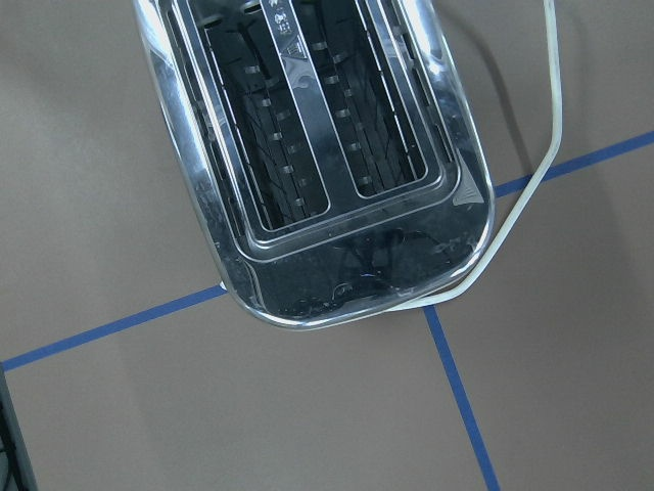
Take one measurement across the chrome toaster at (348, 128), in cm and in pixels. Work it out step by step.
Actual span ≈ 15.5 cm
Opposite edges: (185, 177), (463, 94)
Span in the image = √((463 − 185)² + (177 − 94)²) = 290 px
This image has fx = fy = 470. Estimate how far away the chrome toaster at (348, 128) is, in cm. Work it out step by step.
Distance from the camera = focal length × actual span / span in the image = 470 × 15.5 / 290 = 25.1 cm
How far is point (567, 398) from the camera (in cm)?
40.9
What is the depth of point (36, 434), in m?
0.452
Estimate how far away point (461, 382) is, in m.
0.418
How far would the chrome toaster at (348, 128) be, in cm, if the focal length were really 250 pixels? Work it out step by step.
Distance from the camera = focal length × actual span / span in the image = 250 × 15.5 / 290 = 13.4 cm
